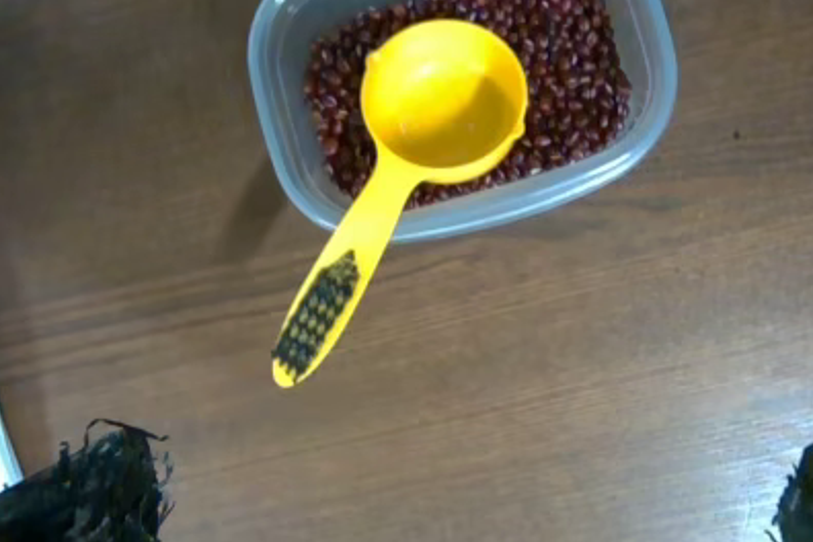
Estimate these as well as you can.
In which direction and by how much should the end effector translate sideways to align with the yellow scoop at x=446, y=76?
0.015 metres left
What is the remaining forward travel for the fingers to reach the yellow scoop at x=446, y=76?
A: 0.330 metres
B: 0.203 metres
C: 0.873 metres
D: 0.537 metres
B
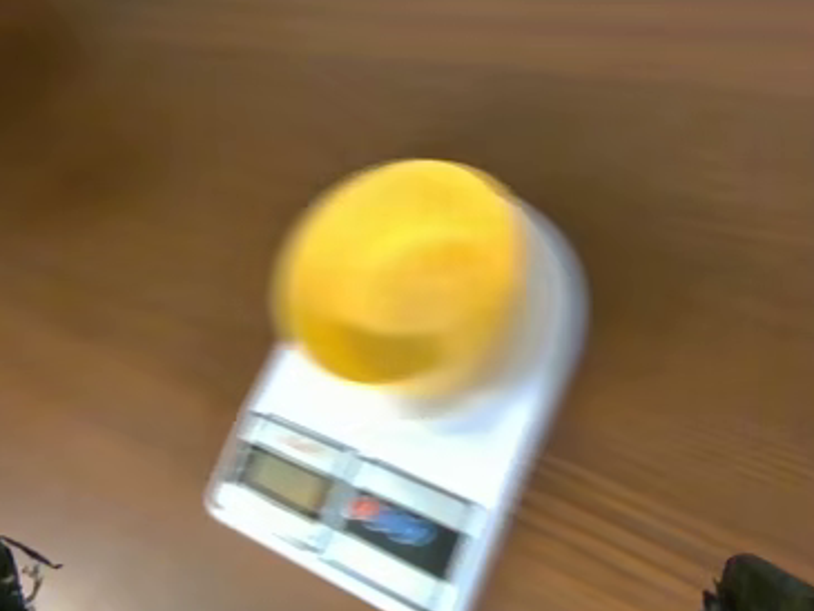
In which direction and by how much should the end effector translate sideways to align with the round pale-yellow plastic bowl at x=395, y=291?
0.010 metres right
What is the remaining forward travel for the fingers to reach the round pale-yellow plastic bowl at x=395, y=291?
A: 0.173 metres
B: 0.286 metres
B
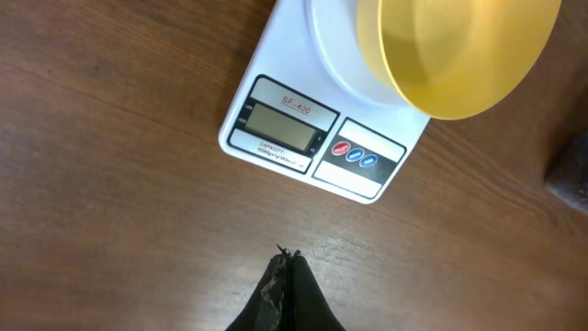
In which direction and by how much should the end effector translate sideways to align with the white scale at x=319, y=124?
0.019 metres right
What is the remaining forward travel for the fingers to reach the white scale at x=319, y=124?
A: 0.289 metres
B: 0.146 metres
B
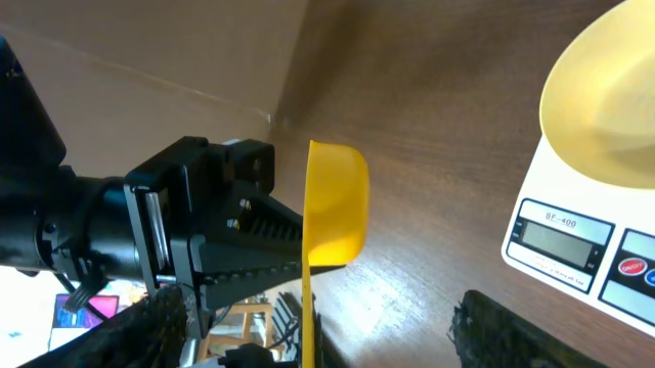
In which direction and by how much should the end effector translate sideways to align with the scale at x=578, y=243?
A: 0.194 metres left
B: 0.194 metres right
B
What is the remaining forward travel for the fingers to reach the scoop at x=335, y=219?
A: 0.054 metres
B: 0.095 metres
C: 0.031 metres
D: 0.167 metres
A
